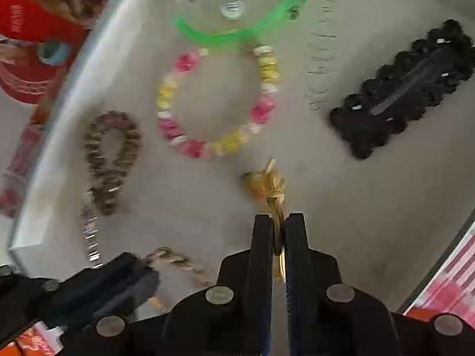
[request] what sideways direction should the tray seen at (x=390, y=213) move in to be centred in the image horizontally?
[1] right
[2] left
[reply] 2
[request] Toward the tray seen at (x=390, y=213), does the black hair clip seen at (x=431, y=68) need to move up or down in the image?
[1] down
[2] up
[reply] 1
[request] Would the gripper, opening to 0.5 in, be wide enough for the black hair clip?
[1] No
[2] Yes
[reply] 1
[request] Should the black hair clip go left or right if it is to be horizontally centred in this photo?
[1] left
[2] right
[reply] 1
